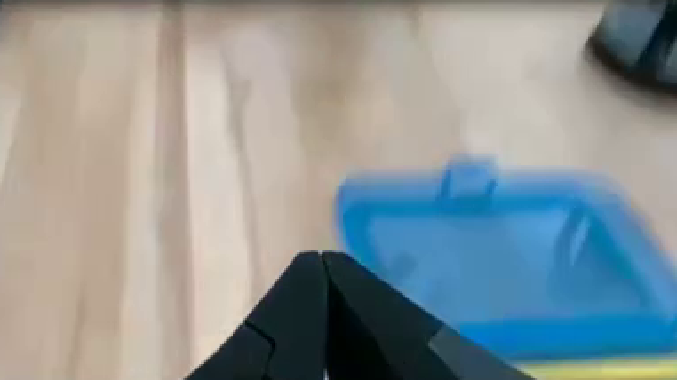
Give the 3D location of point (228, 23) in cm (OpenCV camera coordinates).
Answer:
(-10.9, -16.2, 55.0)

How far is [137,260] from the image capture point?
370 millimetres

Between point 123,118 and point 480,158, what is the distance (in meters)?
0.290

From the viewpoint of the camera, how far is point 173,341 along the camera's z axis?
339 mm

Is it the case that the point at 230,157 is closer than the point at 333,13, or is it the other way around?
the point at 230,157

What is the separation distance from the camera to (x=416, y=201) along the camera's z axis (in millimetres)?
435

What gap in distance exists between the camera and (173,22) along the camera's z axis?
53.9cm

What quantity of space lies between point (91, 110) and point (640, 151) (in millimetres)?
460

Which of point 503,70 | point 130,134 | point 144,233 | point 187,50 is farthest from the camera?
point 503,70

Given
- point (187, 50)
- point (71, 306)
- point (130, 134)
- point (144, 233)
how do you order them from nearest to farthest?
point (71, 306), point (144, 233), point (130, 134), point (187, 50)

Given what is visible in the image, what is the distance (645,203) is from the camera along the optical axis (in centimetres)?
47.9

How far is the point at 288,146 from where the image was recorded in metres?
0.458

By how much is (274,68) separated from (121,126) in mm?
149

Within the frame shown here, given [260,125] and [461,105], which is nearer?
[260,125]

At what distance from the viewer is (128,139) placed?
43.6cm

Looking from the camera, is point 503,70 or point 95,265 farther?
point 503,70

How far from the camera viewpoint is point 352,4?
602 millimetres

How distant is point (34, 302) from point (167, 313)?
0.083 meters

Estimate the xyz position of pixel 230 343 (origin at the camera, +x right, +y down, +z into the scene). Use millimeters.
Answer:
(-13, 18, 68)

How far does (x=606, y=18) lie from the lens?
23.72 inches

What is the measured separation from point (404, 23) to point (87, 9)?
315mm

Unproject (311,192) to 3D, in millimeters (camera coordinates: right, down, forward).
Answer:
(-22, 2, 433)

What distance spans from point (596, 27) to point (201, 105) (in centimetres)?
42.6
